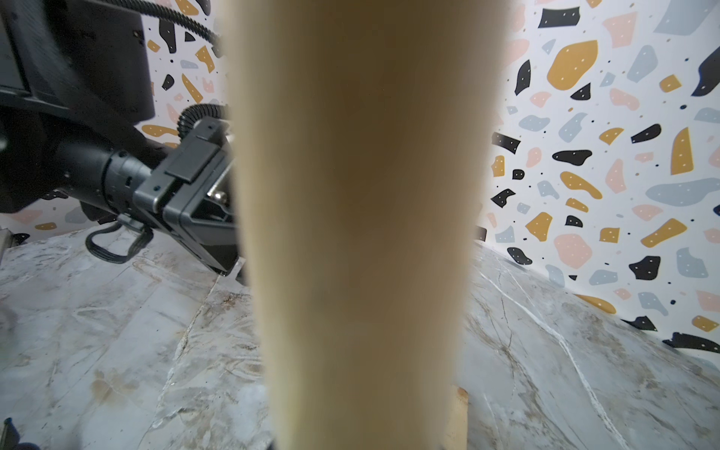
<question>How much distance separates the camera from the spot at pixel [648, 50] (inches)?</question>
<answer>13.5in</answer>
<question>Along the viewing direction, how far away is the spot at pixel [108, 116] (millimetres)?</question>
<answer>151mm</answer>
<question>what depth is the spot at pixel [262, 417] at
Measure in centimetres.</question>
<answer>26.4cm</answer>
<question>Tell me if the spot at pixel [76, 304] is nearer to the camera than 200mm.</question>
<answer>no</answer>
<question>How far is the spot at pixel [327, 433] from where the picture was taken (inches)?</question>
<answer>2.4in</answer>
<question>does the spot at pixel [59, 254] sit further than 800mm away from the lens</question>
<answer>no</answer>
